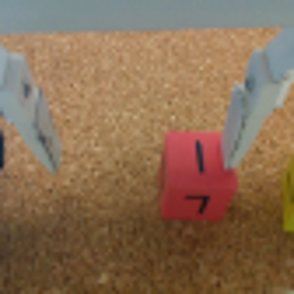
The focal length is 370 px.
* **the pink block at pixel (194, 183) breadth:** 3.5 centimetres
